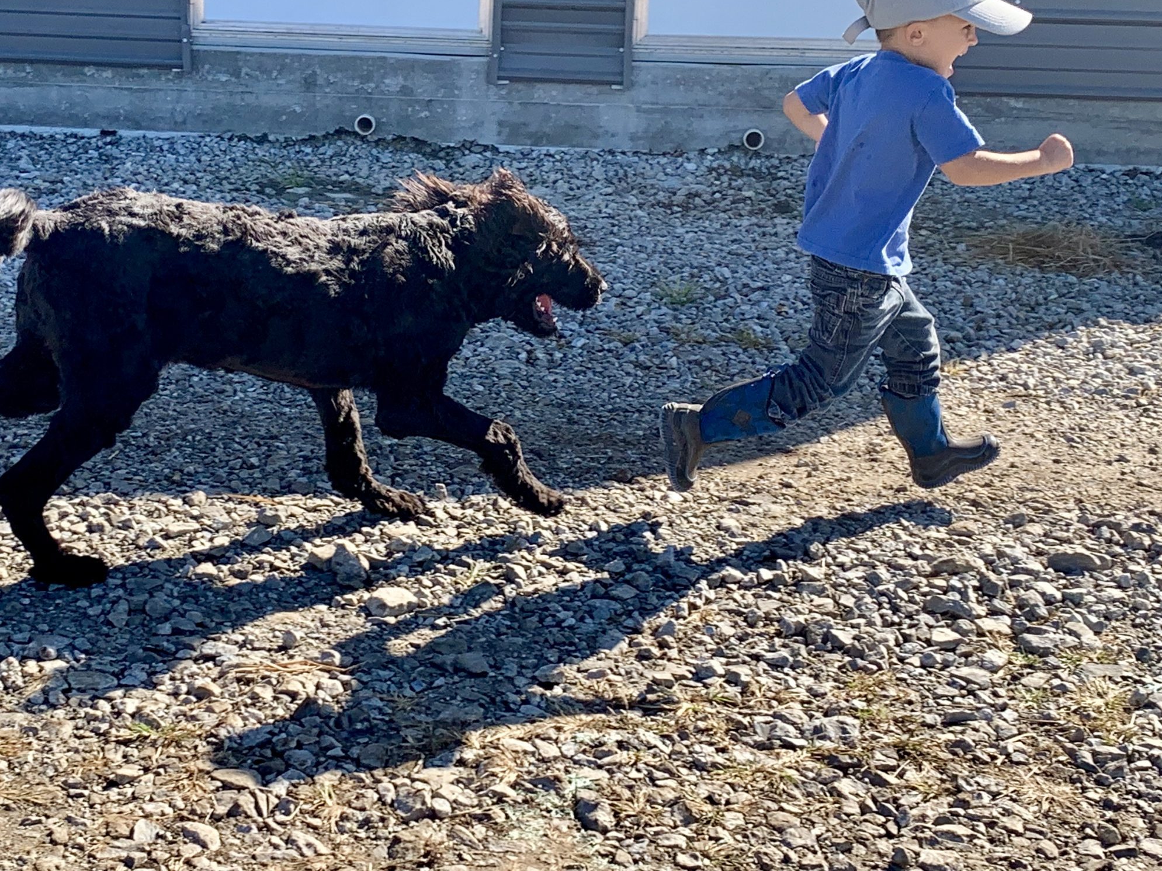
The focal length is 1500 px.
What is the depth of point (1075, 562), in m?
4.871
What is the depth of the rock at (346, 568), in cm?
481.2
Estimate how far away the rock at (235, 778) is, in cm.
366.0
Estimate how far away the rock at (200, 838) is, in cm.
341.8
